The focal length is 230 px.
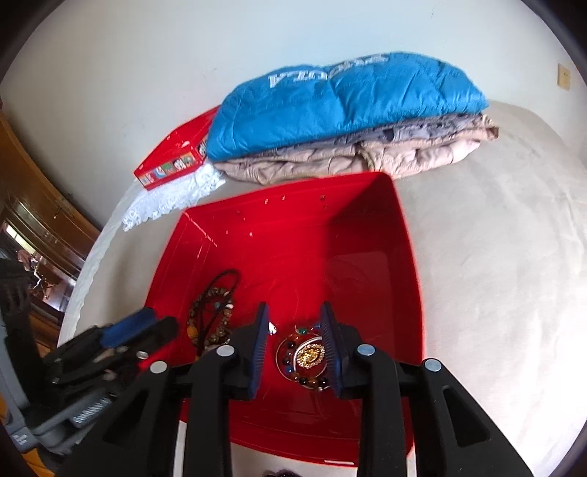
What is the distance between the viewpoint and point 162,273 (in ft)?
0.745

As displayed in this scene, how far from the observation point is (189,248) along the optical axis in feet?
0.897

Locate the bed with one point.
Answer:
[495, 257]

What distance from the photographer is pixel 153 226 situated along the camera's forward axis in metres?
0.418

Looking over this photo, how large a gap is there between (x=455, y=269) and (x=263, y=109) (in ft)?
1.120

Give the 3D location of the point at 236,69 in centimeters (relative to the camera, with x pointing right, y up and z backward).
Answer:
(-15.0, 47.3, -43.5)

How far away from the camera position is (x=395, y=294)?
0.622 ft

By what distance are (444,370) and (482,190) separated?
0.272m

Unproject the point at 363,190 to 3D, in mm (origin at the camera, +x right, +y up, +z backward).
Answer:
(70, 60, -213)

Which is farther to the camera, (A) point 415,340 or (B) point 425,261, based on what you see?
(B) point 425,261

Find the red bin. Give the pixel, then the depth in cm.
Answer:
(367,227), 24.0 cm

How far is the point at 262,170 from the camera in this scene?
1.149 ft

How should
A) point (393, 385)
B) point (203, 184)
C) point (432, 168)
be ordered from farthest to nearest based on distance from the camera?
point (203, 184), point (432, 168), point (393, 385)

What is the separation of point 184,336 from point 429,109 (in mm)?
430

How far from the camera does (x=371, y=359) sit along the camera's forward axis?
70 millimetres

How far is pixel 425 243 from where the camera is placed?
0.206 meters

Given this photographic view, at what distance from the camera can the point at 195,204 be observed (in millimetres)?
387

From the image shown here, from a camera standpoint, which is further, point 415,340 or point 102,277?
point 102,277

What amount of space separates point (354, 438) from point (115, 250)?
61.4cm
